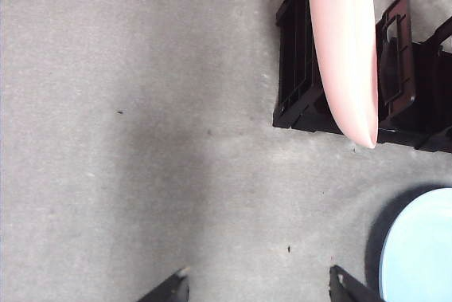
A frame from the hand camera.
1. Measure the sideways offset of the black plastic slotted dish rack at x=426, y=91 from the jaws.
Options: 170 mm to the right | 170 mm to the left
170 mm to the right
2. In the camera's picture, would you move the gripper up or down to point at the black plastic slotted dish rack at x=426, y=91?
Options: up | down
up
